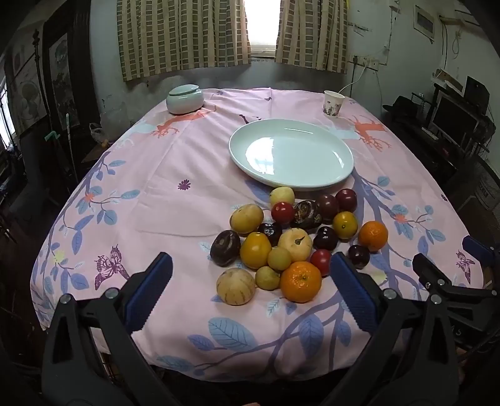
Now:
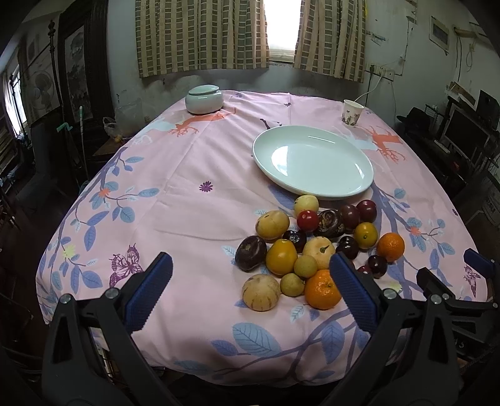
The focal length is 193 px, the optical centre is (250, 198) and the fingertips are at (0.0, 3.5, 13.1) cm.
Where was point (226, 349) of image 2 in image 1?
[203, 343]
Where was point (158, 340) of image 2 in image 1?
[141, 336]
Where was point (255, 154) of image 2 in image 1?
[231, 149]
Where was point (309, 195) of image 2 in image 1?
[284, 187]
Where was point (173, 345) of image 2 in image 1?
[154, 341]
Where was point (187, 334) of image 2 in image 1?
[167, 330]
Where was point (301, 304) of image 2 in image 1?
[277, 298]
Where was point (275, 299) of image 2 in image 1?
[248, 293]
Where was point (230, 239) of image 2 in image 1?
[207, 235]
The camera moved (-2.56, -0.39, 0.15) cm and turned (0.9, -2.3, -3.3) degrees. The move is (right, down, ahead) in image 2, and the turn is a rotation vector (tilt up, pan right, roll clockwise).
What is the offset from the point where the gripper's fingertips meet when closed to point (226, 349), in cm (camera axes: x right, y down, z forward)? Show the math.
Match in image 1: (203, 343)
Lens distortion: too large to triangulate
Estimated depth ≈ 14.3 cm
Right of the camera ≈ -2.3 cm
Down from the camera ≈ 14.6 cm
From the fingertips = (right, down, depth) − fingertips = (-2.3, 14.6, 14.3) − (0.0, 3.5, 13.1) = (-2.3, 11.1, 1.2) cm
If I closed now, would that point be between the fingertips? no
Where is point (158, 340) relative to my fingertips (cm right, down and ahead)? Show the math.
Match in image 1: (141, 336)
Lens distortion: too large to triangulate
Estimated depth ≈ 14.3 cm
Right of the camera ≈ -9.5 cm
Down from the camera ≈ 14.9 cm
From the fingertips = (right, down, depth) − fingertips = (-9.5, 14.9, 14.3) − (0.0, 3.5, 13.1) = (-9.5, 11.4, 1.2) cm
If I closed now, would that point be between the fingertips? no
